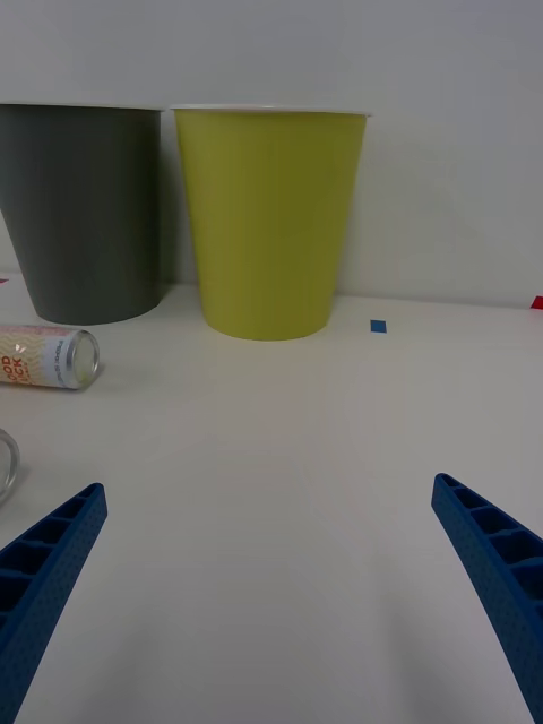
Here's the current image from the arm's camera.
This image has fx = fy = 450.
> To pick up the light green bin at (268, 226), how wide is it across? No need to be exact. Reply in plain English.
About 0.17 meters, judging by the image.
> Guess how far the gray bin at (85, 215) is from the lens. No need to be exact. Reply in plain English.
It's about 0.46 meters away.
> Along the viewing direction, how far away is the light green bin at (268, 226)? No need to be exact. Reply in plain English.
That's 0.43 meters.
